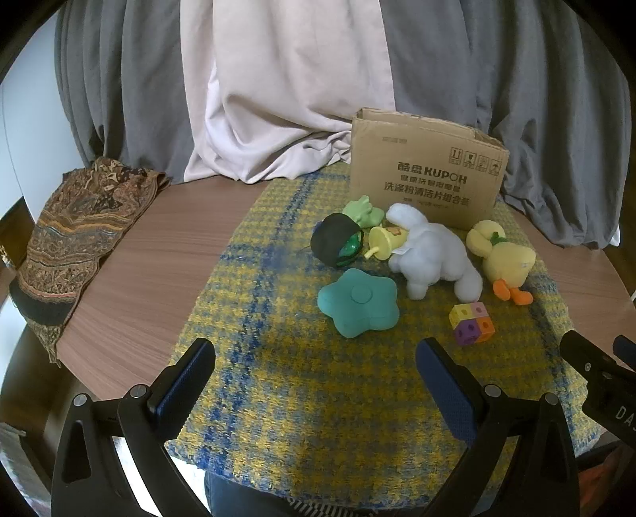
Q1. If the aim is to nudge the small yellow cup-like toy @ (382,239) so it ends up nearer the yellow duck plush, should the gripper contact the small yellow cup-like toy @ (382,239) on its left or right side from the camera's perspective?
(1) left
(2) right
A1. 1

Q2. Would it be wrong to say the yellow duck plush is in the left half of the picture?
(1) no
(2) yes
A2. 2

Q3. With only the camera's flash as light, would the yellow duck plush receive less flash light than the pale green toy @ (361,210)?
(1) yes
(2) no
A3. 2

